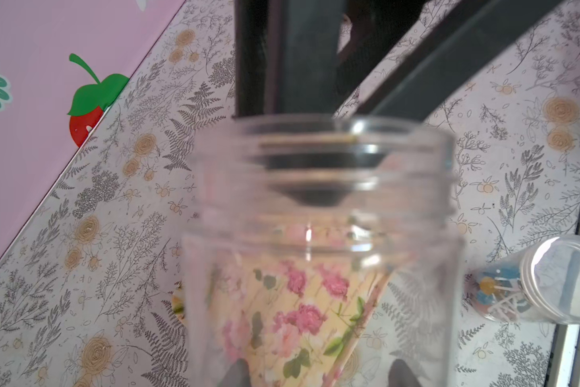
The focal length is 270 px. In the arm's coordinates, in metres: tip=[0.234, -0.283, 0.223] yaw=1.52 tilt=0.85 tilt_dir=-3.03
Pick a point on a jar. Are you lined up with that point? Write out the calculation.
Jar: at (321, 279)
Going straight down, the gripper lands at: (356, 339)
Offset right in the picture ≈ 0.012 m (measured parallel to the ground, though from here the point appears left of the landing spot)
Offset up in the picture ≈ 0.020 m
Picture right, in the arm's axes = (cos(yaw), sin(yaw)) = (cos(1.52), sin(1.52)) = (0.051, 0.999)
Picture up, in the arm's axes = (-sin(yaw), cos(yaw)) = (-0.999, 0.051)
Move = offset right × picture right + offset up × picture up = 0.012 × (0.051, 0.999) + 0.020 × (-0.999, 0.051) = (-0.019, 0.013) m
Goal = tip + move = (0.234, -0.283) + (-0.019, 0.013) = (0.215, -0.270) m
Length of the move = √((-0.019)² + 0.013²) = 0.023 m
Lined up (within 0.02 m)? 0.023 ≥ 0.02, so no
